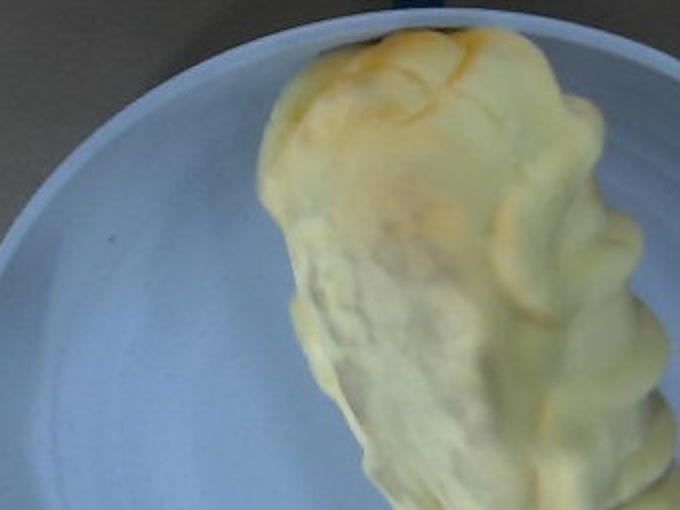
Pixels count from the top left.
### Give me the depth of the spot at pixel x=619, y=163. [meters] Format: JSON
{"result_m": 0.189}

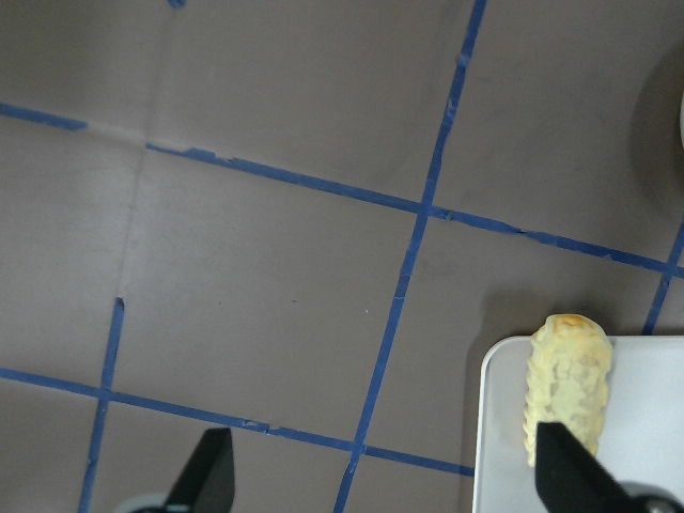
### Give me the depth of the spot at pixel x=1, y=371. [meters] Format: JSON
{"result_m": 0.458}

